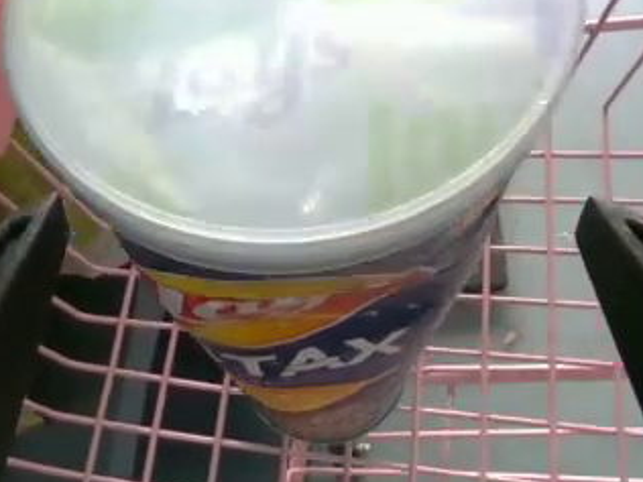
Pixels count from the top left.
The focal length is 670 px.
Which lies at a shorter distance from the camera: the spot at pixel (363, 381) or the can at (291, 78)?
The can at (291, 78)
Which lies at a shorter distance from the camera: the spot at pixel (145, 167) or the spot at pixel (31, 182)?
The spot at pixel (145, 167)
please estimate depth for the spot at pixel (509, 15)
7.8 cm
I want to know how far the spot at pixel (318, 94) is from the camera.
7.5 cm
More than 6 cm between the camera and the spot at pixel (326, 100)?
Yes
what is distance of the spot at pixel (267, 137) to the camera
7.4 cm
